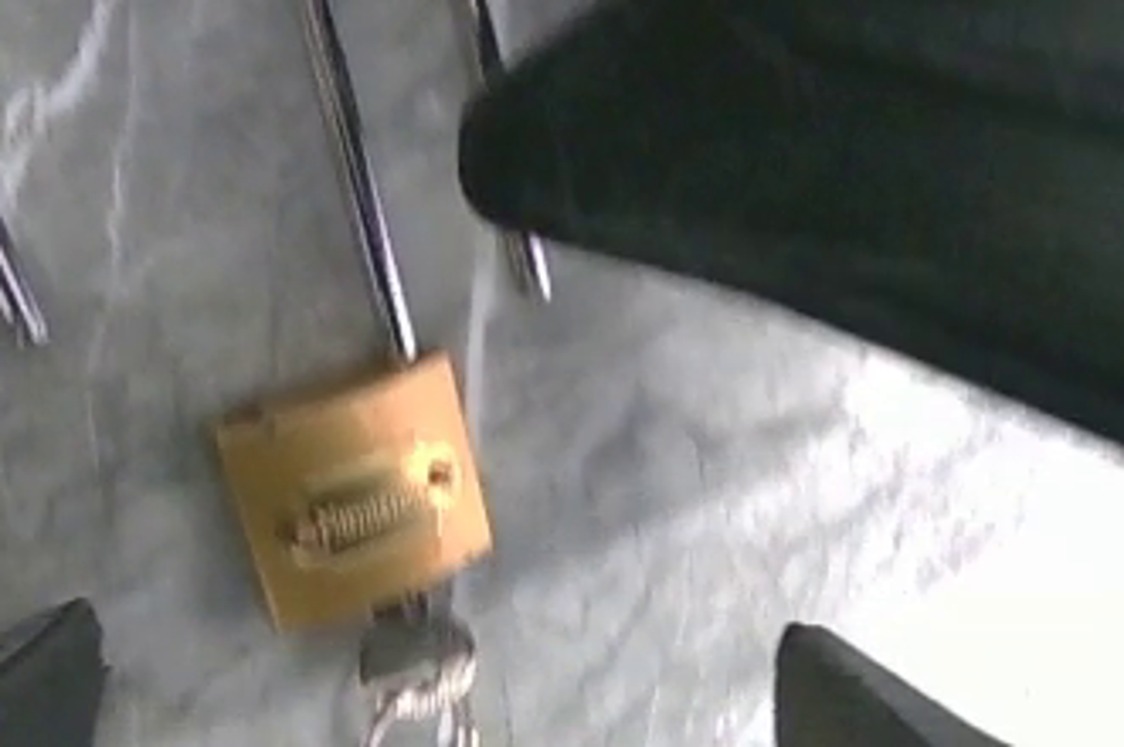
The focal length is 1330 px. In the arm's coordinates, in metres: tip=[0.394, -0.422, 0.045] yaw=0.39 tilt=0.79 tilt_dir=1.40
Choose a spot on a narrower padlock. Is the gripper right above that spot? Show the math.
Narrower padlock: pixel (354, 480)
Where the gripper would land: (389, 613)
Gap right in the picture ≈ -0.004 m
Gap up in the picture ≈ 0.017 m
Picture right, in the arm's axes = (cos(yaw), sin(yaw)) = (cos(0.39), sin(0.39)) = (0.925, 0.380)
Picture up, in the arm's axes = (-sin(yaw), cos(yaw)) = (-0.380, 0.925)
Move = gap right · picture right + gap up · picture up = -0.004 · (0.925, 0.380) + 0.017 · (-0.380, 0.925) = (-0.010, 0.014) m
New position = tip + move = (0.394, -0.422) + (-0.010, 0.014) = (0.384, -0.408) m
Distance to move = √((-0.010)² + 0.014²) = 0.017 m
Lined up (within 0.02 m)? 0.017 < 0.02, so yes
